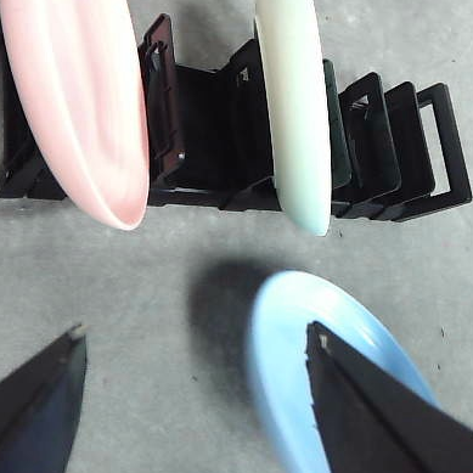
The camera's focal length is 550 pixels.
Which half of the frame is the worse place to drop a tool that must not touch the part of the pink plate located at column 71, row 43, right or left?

left

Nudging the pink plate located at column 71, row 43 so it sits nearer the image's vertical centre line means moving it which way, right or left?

right

